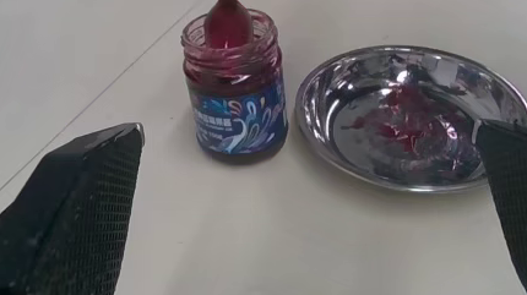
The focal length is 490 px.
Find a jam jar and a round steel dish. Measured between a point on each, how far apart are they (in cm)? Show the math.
Jam jar: at (237, 83), depth ≈ 24.9 cm
Round steel dish: at (391, 114), depth ≈ 31.2 cm
Difference in the image plane ≈ 9.6 cm
Depth difference = 31.2 − 24.9 = 6.3 cm
Straight-line distance = √(difference in the image plane² + depth difference²) = √(9.6² + 6.3²) = 11.5 cm
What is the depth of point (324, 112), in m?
0.306
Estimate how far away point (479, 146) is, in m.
0.104
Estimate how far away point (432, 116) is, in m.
0.308
